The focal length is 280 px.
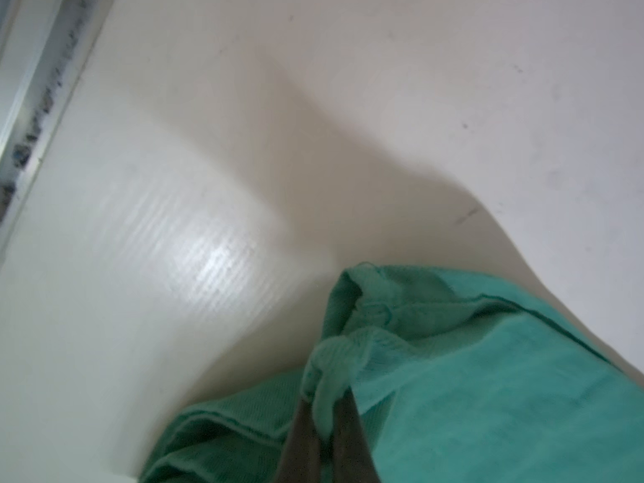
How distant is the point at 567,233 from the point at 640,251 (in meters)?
0.05

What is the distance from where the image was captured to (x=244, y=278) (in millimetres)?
126

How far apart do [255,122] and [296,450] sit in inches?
3.71

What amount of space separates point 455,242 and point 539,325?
0.196 ft

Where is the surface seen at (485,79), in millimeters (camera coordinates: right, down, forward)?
(61, -56, 103)

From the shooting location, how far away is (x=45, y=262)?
114 millimetres

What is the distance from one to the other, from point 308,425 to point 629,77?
167mm

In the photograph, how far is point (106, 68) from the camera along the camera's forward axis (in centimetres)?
9.1

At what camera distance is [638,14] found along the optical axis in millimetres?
100

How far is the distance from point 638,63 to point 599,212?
59 mm

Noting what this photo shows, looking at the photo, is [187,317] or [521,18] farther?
[187,317]

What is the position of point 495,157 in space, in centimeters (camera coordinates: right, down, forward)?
(7.2, -3.3, 11.5)

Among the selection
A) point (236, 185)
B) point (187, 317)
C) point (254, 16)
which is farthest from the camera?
point (187, 317)

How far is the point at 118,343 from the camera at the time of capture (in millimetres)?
132

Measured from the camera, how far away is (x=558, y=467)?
18.0cm

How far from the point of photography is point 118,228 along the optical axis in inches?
4.38

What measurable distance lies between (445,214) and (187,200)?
107mm

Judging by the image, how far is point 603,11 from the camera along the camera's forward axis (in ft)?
0.32

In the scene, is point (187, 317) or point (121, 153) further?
point (187, 317)

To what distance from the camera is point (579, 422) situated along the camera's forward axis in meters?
0.17

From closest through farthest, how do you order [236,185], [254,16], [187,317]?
[254,16] → [236,185] → [187,317]

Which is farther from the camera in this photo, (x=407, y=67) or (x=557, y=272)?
(x=557, y=272)

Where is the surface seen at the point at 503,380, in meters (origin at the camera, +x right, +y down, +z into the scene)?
(0.093, 0.067, 0.143)
